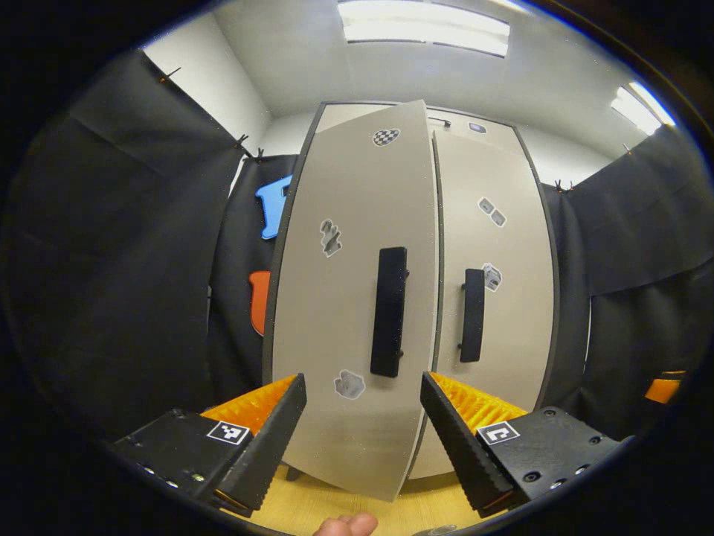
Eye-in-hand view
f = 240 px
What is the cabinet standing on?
A yellowish wooden surface.
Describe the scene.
A pale two-door cabinet with black handles and a few stickers stands on a yellowish wooden surface, with its left door slightly open. Black fabric hangs on both sides, with blue and orange objects at the left, and lights are on in the ceiling. Two gripper fingers with orange pads reach in from below, and a person's fingertips show at the bottom edge.
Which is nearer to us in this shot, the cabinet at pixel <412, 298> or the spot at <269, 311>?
cabinet at pixel <412, 298>
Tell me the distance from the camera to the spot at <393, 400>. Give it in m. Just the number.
0.271
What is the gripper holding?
Nothing; it's open and empty.
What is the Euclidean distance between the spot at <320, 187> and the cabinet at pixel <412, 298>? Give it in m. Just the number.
0.263
